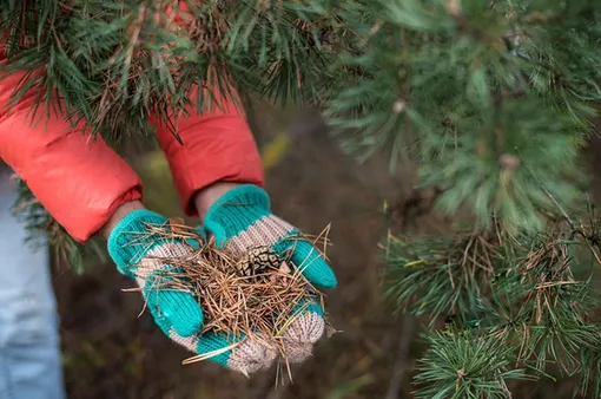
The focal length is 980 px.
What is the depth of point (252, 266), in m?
0.998
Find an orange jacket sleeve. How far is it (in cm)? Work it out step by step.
Position in the image: (210, 151)
Edge pixels: (169, 163), (253, 138)
Apparent size = √((253 - 169)² + (163 - 138)²) = 88 px
True size ≈ 9.9 cm
Distance from the camera = focal length · true size / apparent size = 980 · 9.9 / 88 = 110.2 cm
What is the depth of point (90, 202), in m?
1.012
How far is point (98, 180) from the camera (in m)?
1.018
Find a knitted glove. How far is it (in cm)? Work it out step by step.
Position in the image: (275, 233)
Edge pixels: (230, 190), (322, 334)
Apparent size = √((322 - 230)² + (334 - 190)²) = 171 px
True size ≈ 18.1 cm
Distance from the camera = focal length · true size / apparent size = 980 · 18.1 / 171 = 103.7 cm
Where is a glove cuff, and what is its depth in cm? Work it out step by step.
Position in the image: (132, 239)
Edge pixels: (117, 267), (150, 210)
Apparent size = √((150 - 117)² + (267 - 210)²) = 66 px
True size ≈ 6.8 cm
Distance from the camera = focal length · true size / apparent size = 980 · 6.8 / 66 = 101.0 cm
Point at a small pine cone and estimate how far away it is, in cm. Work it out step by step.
Position in the image: (258, 261)
Edge pixels: (236, 267), (278, 256)
Apparent size = √((278 - 236)² + (267 - 256)²) = 43 px
True size ≈ 4.5 cm
Distance from the camera = focal length · true size / apparent size = 980 · 4.5 / 43 = 102.6 cm
